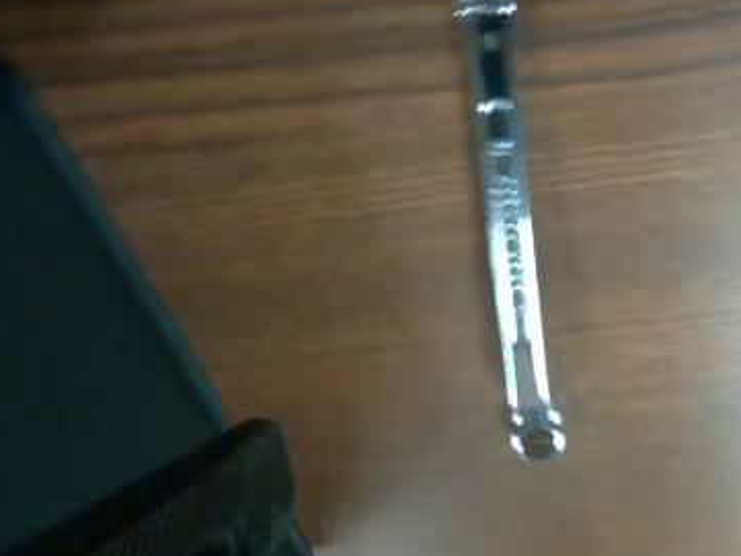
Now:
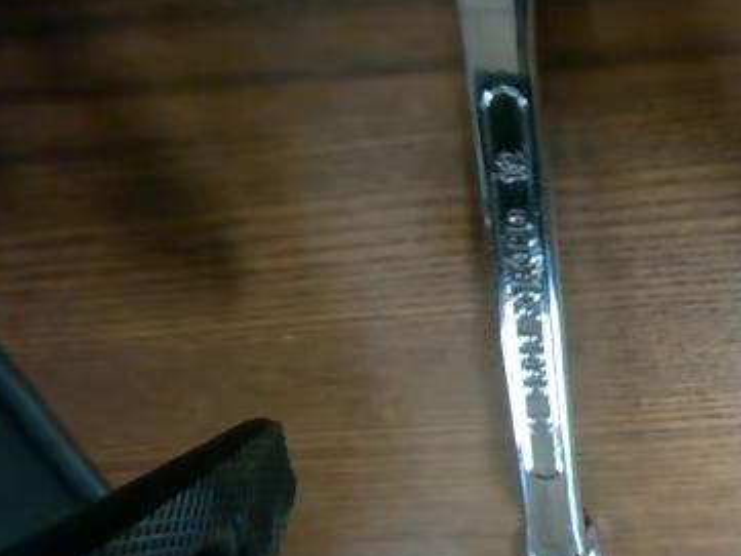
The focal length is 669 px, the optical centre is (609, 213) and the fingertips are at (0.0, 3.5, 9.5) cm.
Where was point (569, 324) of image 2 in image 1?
[535, 249]
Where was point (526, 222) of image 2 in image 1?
[509, 181]
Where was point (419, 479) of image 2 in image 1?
[432, 366]
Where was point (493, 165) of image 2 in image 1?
[488, 146]
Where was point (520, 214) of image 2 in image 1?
[505, 177]
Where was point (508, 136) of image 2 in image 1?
[498, 130]
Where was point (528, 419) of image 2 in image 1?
[513, 310]
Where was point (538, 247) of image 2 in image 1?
[517, 197]
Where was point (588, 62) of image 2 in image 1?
[546, 83]
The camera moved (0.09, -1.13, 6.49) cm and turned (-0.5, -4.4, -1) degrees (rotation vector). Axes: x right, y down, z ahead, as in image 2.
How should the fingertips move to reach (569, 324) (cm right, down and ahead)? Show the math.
Same point in image 1: (535, 249)
Lens distortion: small
Corrected for the turn = (535, 249) rotated by (0.5, 4.4, 1) degrees = (586, 242)
Shift in y = 242 − 324 = -82 px
Pixels from centre = 242 − 213 = 29 px
Depth = (focal length × move down − pixels from centre × move ahead) ÷ shift = (669 × (-1.13) − 29 × 6.49) ÷ (-82) = (-755.97 − 188.21) ÷ (-82) = -944.18 ÷ (-82) = 11.5 cm
Right of the camera = (x − centre x) × depth ÷ focal length = (569 − 609) × 11.5 ÷ 669 = -0.7 cm
Down from the camera = (y − centre y) × depth ÷ focal length = (324 − 213) × 11.5 ÷ 669 = 1.9 cm
Offset = (right, down, depth) − fingertips = (-0.7, 1.9, 11.5) − (0.0, 3.5, 9.5) = (-0.7, -1.6, 2.0) cm
Between the fingers? no
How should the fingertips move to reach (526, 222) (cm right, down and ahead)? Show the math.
Same point in image 1: (509, 181)
Lens distortion: small
Corrected for the turn = (509, 181) rotated by (0.5, 4.4, 1) degrees = (562, 174)
Shift in y = 174 − 222 = -48 px
Pixels from centre = 174 − 213 = -39 px
Depth = (focal length × move down − pixels from centre × move ahead) ÷ shift = (669 × (-1.13) − (-39) × 6.49) ÷ (-48) = (-755.97 − (-253.11)) ÷ (-48) = -502.86 ÷ (-48) = 10.5 cm
Right of the camera = (x − centre x) × depth ÷ focal length = (526 − 609) × 10.5 ÷ 669 = -1.3 cm
Down from the camera = (y − centre y) × depth ÷ focal length = (222 − 213) × 10.5 ÷ 669 = 0.1 cm
Offset = (right, down, depth) − fingertips = (-1.3, 0.1, 10.5) − (0.0, 3.5, 9.5) = (-1.3, -3.4, 1.0) cm
Between the fingers? no
